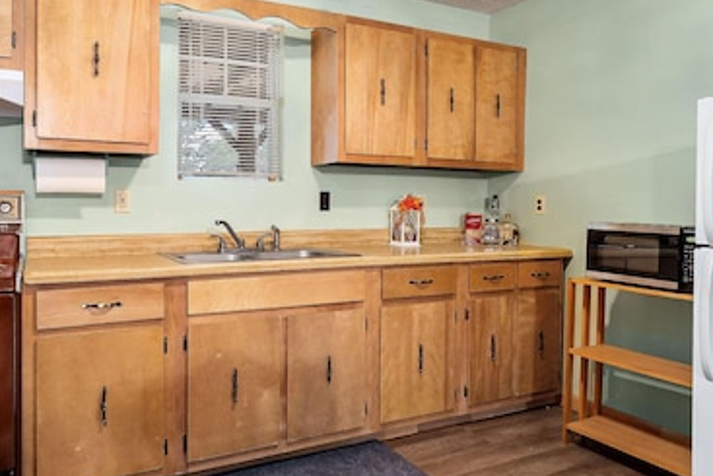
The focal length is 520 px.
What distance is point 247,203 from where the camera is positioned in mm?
2845

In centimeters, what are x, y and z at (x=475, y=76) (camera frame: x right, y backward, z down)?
(71, -332, -101)

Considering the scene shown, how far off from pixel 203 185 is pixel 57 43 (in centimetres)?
99

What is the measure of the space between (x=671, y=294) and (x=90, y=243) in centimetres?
261

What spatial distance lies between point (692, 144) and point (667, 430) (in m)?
1.41

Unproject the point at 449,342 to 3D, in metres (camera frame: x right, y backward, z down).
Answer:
(0.46, -2.86, 0.55)

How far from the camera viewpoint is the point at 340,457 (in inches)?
98.1

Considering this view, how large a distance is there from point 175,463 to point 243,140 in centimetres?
167

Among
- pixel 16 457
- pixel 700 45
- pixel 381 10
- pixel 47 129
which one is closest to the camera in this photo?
pixel 16 457

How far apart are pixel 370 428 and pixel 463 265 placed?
970 millimetres

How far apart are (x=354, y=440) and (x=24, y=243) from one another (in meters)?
1.83

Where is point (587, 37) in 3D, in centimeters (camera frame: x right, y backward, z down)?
(131, -320, -117)

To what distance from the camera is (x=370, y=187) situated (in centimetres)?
331

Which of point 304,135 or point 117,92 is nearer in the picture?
point 117,92

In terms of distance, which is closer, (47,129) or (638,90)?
(47,129)

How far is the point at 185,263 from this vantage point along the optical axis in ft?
7.15

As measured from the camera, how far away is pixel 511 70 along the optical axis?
11.5 feet

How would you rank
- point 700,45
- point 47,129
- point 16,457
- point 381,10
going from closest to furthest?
point 16,457
point 47,129
point 700,45
point 381,10

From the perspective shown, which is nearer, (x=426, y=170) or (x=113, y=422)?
(x=113, y=422)

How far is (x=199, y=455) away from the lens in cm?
214

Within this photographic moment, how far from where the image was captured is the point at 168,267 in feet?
6.67

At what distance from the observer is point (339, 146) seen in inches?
112

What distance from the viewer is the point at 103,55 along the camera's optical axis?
208cm
